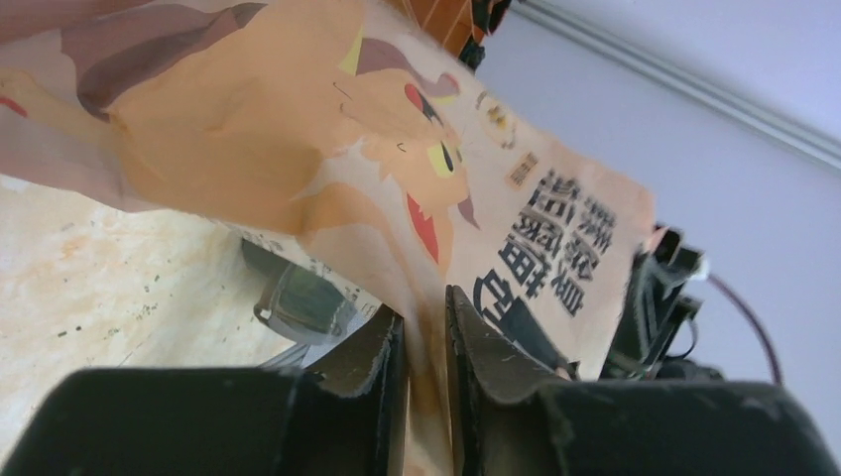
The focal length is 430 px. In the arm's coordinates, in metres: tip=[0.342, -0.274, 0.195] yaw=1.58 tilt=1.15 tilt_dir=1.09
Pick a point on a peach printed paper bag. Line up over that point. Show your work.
Peach printed paper bag: pixel (237, 126)
Going straight down, the gripper lands at: (22, 88)
Offset right in the picture ≈ 0.020 m
Offset up in the picture ≈ 0.018 m, after correcting for the viewing angle (in raw pixels, the point is below the landing spot)
Picture right, in the arm's axes = (cos(yaw), sin(yaw)) = (cos(1.58), sin(1.58)) = (-0.009, 1.000)
Picture up, in the arm's axes = (-sin(yaw), cos(yaw)) = (-1.000, -0.009)
Move = offset right × picture right + offset up × picture up = 0.020 × (-0.009, 1.000) + 0.018 × (-1.000, -0.009) = (-0.018, 0.020) m
Target = tip + move = (0.342, -0.274) + (-0.018, 0.020) = (0.324, -0.254) m
Length of the move = √((-0.018)² + 0.020²) = 0.027 m
Lined up before moving (within 0.02 m)? 0.027 ≥ 0.02, so no
